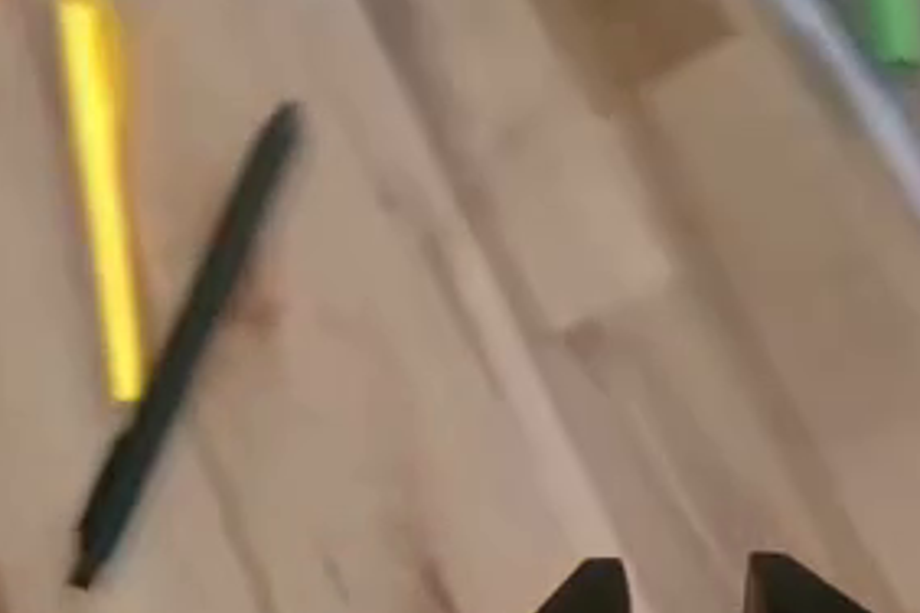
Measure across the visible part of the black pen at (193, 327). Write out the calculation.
Actual size ≈ 14.4 cm
Endpoints: (73, 585), (295, 109)
Size in pixels = √((295 - 73)² + (585 - 109)²) = 525 px
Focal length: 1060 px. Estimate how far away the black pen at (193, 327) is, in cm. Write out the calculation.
Depth = focal length × actual size / size in pixels = 1060 × 14.4 / 525 = 29.1 cm
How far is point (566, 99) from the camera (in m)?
0.28
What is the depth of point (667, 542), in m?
0.26
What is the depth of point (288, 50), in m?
0.30
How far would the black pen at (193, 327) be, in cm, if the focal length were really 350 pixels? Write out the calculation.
Depth = focal length × actual size / size in pixels = 350 × 14.4 / 525 = 9.6 cm
